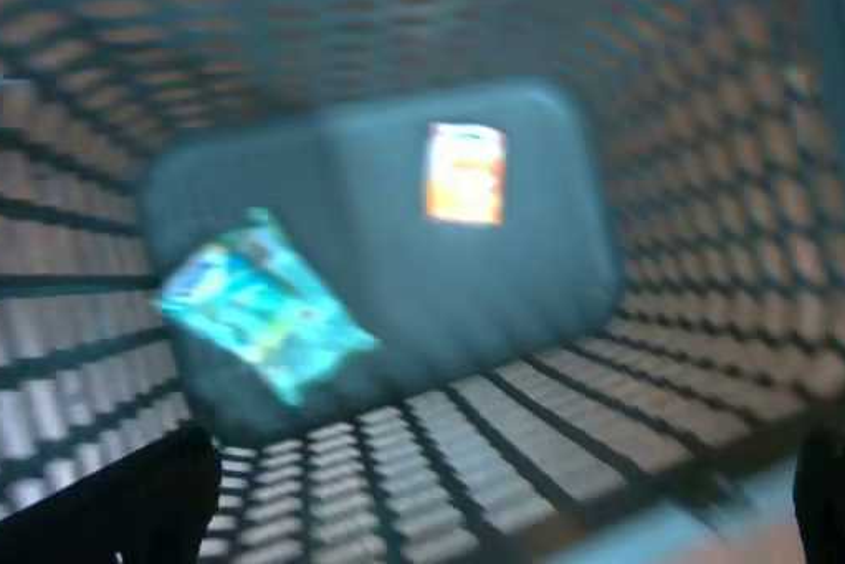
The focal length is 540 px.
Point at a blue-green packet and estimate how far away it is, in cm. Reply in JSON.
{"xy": [257, 306], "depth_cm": 38.0}
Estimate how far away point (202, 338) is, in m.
0.375
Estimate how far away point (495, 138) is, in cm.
45.5
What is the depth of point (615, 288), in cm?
47.6
